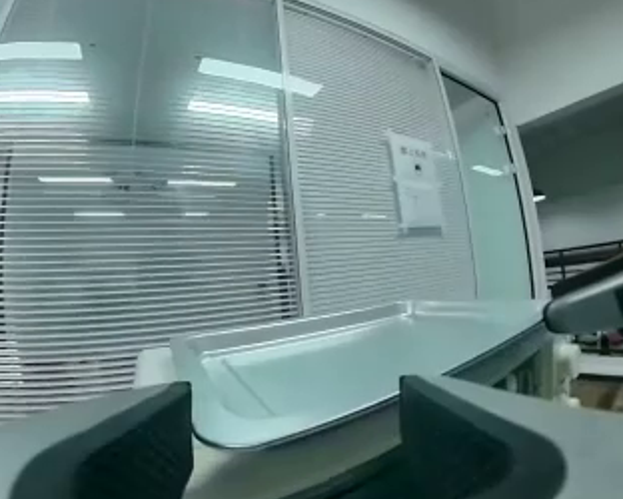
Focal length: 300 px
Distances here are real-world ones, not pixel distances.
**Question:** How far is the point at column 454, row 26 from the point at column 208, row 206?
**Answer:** Straight line: 2331 mm.

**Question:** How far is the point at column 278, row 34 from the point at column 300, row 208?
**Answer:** Straight line: 760 mm.

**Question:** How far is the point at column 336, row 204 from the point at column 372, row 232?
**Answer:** Straight line: 192 mm.

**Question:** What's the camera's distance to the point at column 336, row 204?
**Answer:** Its depth is about 1118 mm.

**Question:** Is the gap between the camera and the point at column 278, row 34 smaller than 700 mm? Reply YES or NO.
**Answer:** NO

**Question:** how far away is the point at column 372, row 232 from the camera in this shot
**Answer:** 1187 mm from the camera.

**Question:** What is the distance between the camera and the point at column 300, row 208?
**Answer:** Around 1032 mm.

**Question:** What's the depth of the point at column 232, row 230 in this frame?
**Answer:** Maybe 917 mm.

